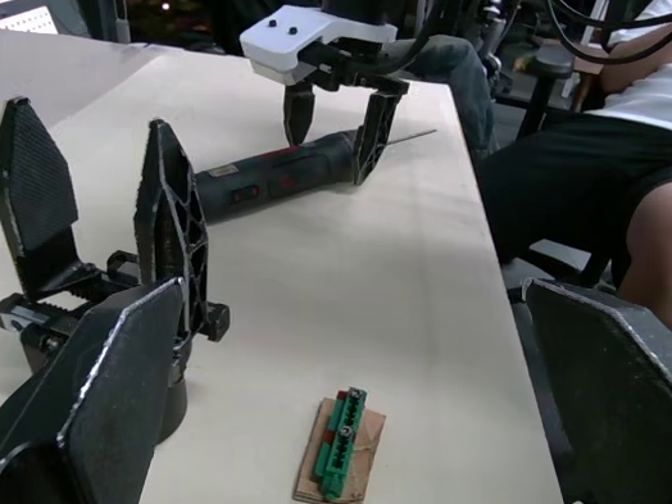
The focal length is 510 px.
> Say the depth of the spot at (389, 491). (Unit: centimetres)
~21.0 centimetres.
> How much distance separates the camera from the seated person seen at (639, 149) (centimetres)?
~94.2 centimetres.
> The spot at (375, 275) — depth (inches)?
~13.0 inches.
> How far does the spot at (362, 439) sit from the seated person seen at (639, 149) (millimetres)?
~942 millimetres.
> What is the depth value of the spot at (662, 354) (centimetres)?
~6.9 centimetres.
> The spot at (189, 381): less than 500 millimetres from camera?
Yes.
